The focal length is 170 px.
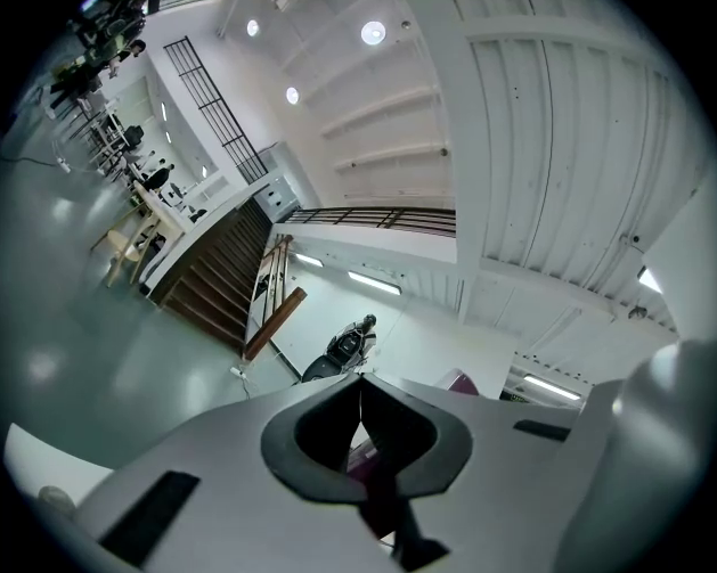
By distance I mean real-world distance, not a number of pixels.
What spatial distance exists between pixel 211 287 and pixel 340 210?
3.40 m

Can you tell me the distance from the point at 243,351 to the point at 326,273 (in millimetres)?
2985

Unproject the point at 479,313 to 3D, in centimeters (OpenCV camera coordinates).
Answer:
(192.4, 43.2, 240.7)

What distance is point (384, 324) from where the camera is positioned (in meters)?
3.10

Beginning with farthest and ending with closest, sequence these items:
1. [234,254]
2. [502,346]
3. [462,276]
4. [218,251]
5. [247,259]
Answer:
[247,259], [234,254], [218,251], [502,346], [462,276]

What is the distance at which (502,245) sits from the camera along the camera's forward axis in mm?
1443

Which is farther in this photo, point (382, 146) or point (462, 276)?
point (382, 146)

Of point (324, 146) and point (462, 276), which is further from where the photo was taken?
point (324, 146)

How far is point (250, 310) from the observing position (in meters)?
2.57

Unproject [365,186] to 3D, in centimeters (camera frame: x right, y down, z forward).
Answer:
(27.3, -395.6, 623.6)

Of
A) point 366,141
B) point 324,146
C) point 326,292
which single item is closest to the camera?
point 326,292

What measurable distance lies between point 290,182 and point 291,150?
1628 mm

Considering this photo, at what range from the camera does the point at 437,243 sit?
2044 mm

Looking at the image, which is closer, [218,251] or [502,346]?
[502,346]

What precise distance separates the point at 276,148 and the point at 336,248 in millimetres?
5745

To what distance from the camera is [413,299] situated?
10.562 feet

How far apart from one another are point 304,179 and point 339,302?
5.43 m

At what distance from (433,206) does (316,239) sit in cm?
394.0

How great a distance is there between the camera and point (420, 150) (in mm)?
4070

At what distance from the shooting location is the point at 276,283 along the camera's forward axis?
9.380 feet

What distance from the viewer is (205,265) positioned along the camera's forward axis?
2090mm

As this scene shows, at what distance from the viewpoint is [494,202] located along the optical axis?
1.21 metres

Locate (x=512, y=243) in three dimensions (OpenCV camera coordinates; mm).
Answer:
(1515, -432, 1347)
